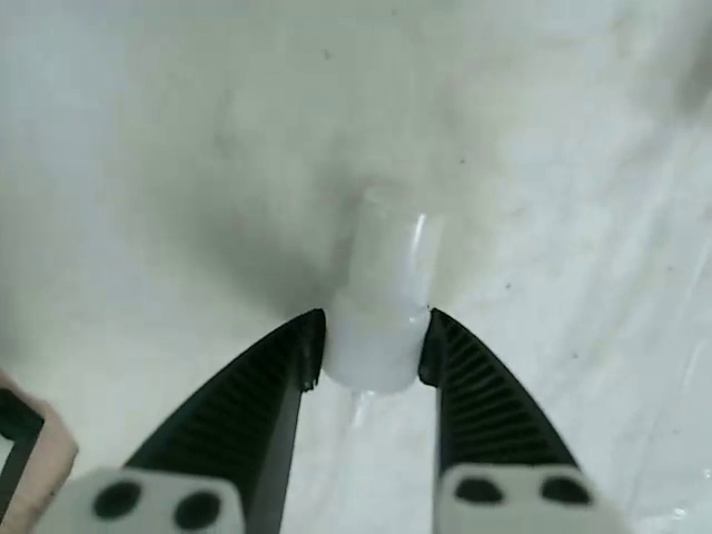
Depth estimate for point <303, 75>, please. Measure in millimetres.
109 mm
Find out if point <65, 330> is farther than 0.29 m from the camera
nope
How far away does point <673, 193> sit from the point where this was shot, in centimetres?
13.4 cm
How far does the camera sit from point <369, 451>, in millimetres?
156 mm
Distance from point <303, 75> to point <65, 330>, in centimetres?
8.7 cm
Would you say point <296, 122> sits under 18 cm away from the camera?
yep
